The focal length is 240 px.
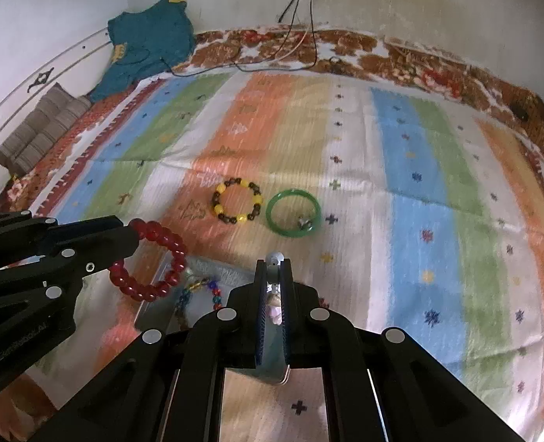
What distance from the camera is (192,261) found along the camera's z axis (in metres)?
0.228

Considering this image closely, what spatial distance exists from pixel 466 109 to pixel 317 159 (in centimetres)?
57.4

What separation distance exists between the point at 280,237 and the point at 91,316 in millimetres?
274

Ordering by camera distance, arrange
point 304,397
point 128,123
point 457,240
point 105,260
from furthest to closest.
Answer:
point 128,123 > point 457,240 > point 304,397 > point 105,260

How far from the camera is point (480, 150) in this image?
0.384 m

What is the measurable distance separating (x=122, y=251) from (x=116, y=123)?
58.0 centimetres

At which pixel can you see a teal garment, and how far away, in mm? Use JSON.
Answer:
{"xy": [149, 42], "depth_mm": 651}

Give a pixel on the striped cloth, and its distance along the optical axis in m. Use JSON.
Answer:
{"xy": [415, 175], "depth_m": 0.343}

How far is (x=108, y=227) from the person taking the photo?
117 mm

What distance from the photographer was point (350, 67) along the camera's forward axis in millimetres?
586

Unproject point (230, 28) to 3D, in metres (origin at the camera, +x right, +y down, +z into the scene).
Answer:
(-0.181, -0.808, 0.764)

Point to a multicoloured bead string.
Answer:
(205,288)

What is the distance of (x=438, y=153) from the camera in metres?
0.374

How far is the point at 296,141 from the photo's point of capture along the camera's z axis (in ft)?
1.309

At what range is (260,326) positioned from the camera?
78mm

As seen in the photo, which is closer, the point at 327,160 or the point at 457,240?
the point at 457,240

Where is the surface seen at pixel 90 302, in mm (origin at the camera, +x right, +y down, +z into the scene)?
(-240, 111, 238)

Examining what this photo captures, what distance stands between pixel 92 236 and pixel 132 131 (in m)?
0.486

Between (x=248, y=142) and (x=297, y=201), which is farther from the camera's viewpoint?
(x=248, y=142)

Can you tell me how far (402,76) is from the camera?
0.565 meters
